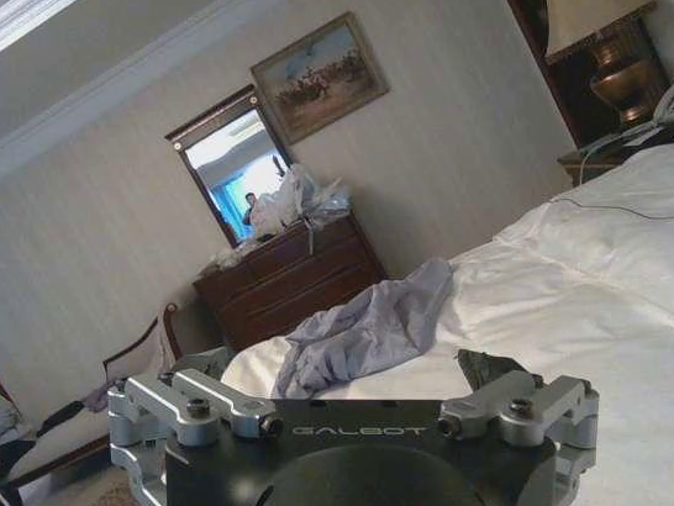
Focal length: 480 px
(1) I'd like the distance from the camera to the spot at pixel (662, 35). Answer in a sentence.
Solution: The spot at pixel (662, 35) is at a depth of 210.3 centimetres.
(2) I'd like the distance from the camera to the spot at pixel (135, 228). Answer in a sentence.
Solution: The spot at pixel (135, 228) is at a depth of 369.0 centimetres.
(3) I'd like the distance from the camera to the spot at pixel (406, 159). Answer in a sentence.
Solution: The spot at pixel (406, 159) is at a depth of 351.5 centimetres.
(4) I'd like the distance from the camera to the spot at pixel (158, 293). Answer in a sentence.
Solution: The spot at pixel (158, 293) is at a depth of 376.5 centimetres.
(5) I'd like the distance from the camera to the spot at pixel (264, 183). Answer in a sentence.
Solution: The spot at pixel (264, 183) is at a depth of 355.2 centimetres.
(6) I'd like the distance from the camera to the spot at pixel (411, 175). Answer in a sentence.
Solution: The spot at pixel (411, 175) is at a depth of 353.3 centimetres.
